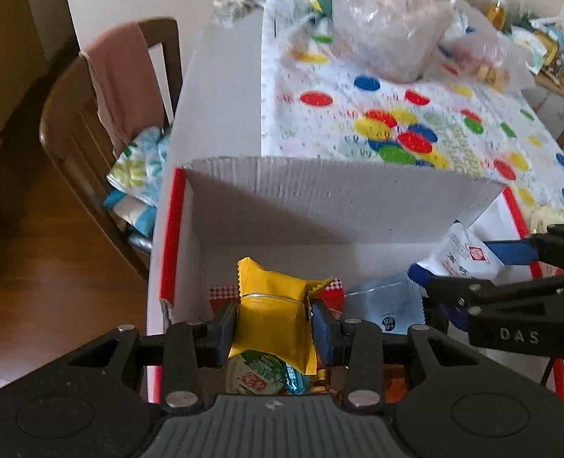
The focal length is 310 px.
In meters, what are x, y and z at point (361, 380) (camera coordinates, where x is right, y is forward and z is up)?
(0.019, 0.066, -0.036)

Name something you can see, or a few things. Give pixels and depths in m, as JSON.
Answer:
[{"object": "open white cardboard box", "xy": [318, 206], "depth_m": 0.237}, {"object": "green-labelled sweet", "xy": [254, 376], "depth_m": 0.165}, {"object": "pale blue pouch", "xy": [385, 305], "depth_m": 0.227}, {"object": "yellow snack packet", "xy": [273, 318], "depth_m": 0.131}, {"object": "wooden chair", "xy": [69, 117], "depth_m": 0.385}]

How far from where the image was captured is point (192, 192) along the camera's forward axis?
0.204 metres

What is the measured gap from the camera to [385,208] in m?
0.244

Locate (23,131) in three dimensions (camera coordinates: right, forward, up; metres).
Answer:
(-1.542, 1.309, 0.594)

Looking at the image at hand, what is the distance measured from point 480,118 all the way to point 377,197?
389mm

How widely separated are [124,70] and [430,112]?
552mm

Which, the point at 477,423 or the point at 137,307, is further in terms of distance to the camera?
the point at 137,307

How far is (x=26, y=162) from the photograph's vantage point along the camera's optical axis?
1.199 metres

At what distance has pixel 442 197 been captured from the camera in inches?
9.18

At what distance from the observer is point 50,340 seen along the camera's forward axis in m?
0.814

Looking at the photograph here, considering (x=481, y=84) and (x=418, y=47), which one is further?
(x=481, y=84)

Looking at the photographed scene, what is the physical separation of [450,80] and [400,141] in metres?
0.283

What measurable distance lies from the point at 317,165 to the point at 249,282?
0.098 metres

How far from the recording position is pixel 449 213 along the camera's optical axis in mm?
253

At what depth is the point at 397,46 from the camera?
40.2cm

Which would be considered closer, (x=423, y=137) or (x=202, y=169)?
(x=202, y=169)

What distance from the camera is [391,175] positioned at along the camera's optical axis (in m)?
0.213
